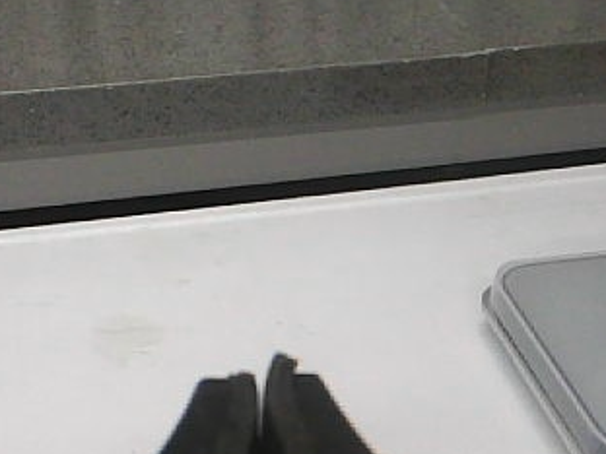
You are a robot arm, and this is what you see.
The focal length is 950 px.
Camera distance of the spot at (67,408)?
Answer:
47.0cm.
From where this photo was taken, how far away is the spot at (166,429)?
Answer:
45.9cm.
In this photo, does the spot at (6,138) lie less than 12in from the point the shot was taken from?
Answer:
No.
